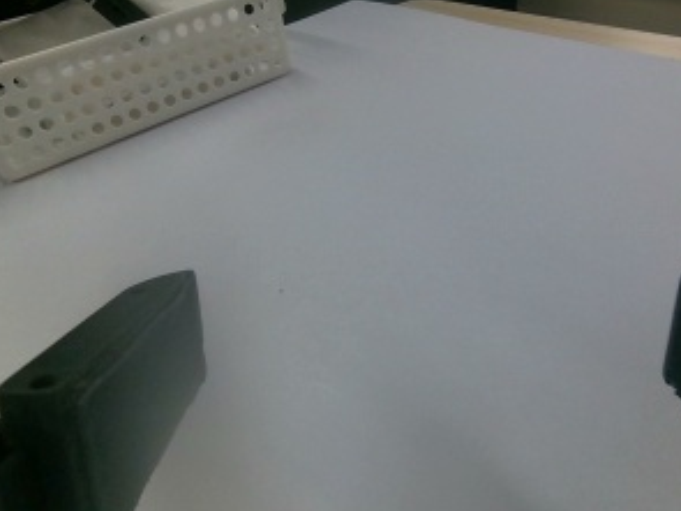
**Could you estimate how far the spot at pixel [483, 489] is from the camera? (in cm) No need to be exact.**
approx. 15 centimetres

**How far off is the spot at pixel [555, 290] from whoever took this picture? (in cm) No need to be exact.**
approx. 20 centimetres

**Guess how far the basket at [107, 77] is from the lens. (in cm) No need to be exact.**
approx. 37 centimetres

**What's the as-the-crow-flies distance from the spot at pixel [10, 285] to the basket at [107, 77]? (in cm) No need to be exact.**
approx. 17 centimetres

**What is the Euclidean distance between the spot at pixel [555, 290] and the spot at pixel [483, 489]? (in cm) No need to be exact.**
approx. 9 centimetres

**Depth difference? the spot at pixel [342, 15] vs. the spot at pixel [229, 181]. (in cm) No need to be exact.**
approx. 25 centimetres

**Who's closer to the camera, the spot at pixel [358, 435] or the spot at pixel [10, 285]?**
the spot at pixel [358, 435]

